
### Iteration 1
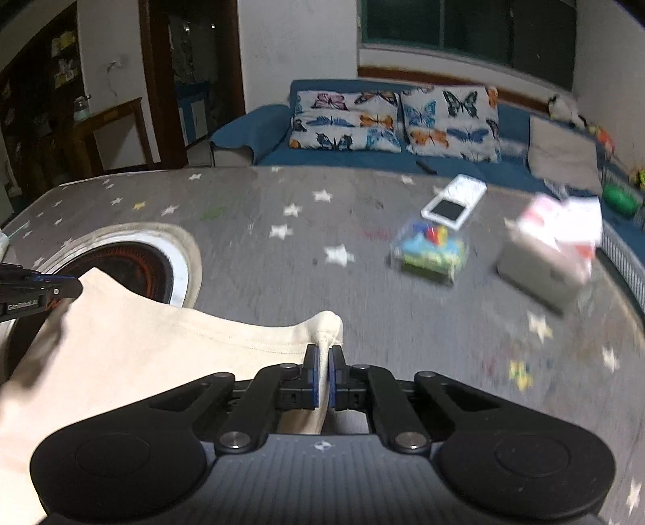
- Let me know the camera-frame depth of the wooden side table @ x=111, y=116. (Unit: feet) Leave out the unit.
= 5.2

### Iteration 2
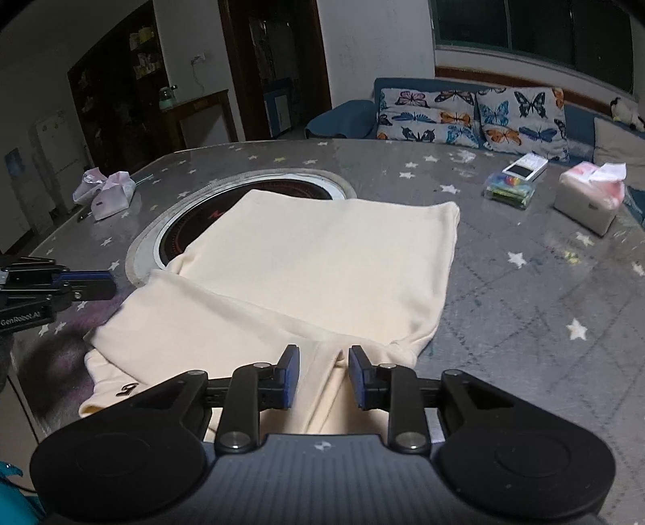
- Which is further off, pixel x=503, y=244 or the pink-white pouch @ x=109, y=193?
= pink-white pouch @ x=109, y=193
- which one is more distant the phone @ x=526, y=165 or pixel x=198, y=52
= pixel x=198, y=52
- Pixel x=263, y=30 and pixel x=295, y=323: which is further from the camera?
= pixel x=263, y=30
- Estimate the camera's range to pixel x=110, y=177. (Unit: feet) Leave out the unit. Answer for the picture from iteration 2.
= 1.6
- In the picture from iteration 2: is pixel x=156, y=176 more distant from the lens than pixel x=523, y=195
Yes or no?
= yes
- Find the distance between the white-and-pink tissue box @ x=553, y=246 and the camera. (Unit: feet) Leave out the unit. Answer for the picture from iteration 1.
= 0.7
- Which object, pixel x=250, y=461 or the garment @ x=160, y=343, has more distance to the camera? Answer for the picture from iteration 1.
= garment @ x=160, y=343
